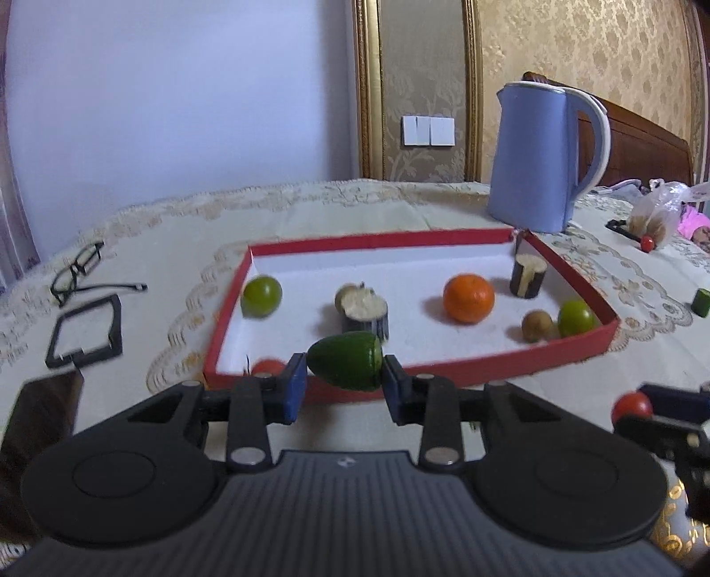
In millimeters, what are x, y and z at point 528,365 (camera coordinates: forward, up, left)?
(197, -58, -125)

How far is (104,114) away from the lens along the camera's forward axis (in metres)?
0.719

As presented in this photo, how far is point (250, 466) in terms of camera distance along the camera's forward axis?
2.27 inches

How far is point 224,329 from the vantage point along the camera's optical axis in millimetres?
232

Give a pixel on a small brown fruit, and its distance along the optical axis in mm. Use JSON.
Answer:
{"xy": [536, 326], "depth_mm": 229}

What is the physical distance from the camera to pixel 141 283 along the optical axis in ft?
1.090

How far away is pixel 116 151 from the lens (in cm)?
78.7

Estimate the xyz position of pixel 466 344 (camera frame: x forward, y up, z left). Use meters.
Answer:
(0.245, -0.050, -0.095)

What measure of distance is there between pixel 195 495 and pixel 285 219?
48.0cm

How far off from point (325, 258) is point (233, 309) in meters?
0.124

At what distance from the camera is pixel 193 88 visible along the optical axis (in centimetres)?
77.2

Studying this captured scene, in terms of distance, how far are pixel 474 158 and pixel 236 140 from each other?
2.449 feet

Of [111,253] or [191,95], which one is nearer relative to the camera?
[111,253]

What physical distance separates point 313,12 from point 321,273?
883mm

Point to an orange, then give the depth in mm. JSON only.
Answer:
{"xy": [469, 298], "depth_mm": 253}

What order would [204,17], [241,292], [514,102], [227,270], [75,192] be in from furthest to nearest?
[75,192] > [204,17] > [514,102] > [227,270] > [241,292]

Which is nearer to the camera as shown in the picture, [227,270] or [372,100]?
[227,270]

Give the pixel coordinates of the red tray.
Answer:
(444, 369)

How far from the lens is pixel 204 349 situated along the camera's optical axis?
247mm

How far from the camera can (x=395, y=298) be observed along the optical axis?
30.1 centimetres
